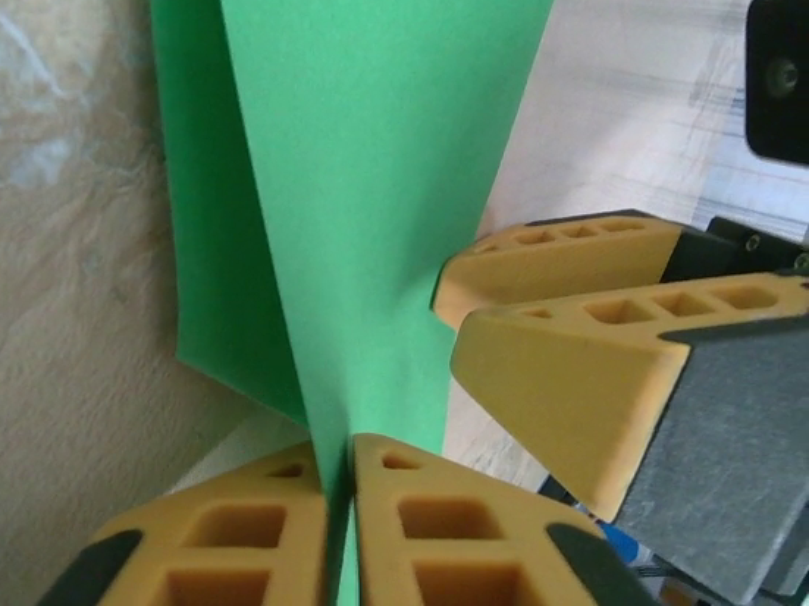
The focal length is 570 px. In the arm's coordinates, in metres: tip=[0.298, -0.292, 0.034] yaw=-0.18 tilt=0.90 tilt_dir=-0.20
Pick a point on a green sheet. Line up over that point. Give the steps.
Green sheet: at (370, 122)
Going straight down, the gripper lands at: (260, 410)
Offset right in the picture ~ 0.026 m
Offset up in the picture ~ 0.048 m
Picture right, in the arm's axes = (cos(yaw), sin(yaw)) = (cos(-0.18), sin(-0.18)) = (0.984, -0.179)
Picture up, in the arm's axes = (-sin(yaw), cos(yaw)) = (0.179, 0.984)
Move = offset right * picture right + offset up * picture up = 0.026 * (0.984, -0.179) + 0.048 * (0.179, 0.984) = (0.034, 0.043) m
New position = tip + move = (0.298, -0.292) + (0.034, 0.043) = (0.332, -0.249) m
Distance to move = sqrt(0.034**2 + 0.043**2) = 0.055 m
Lined up before moving (within 0.02 m)? 0.055 >= 0.02, so no
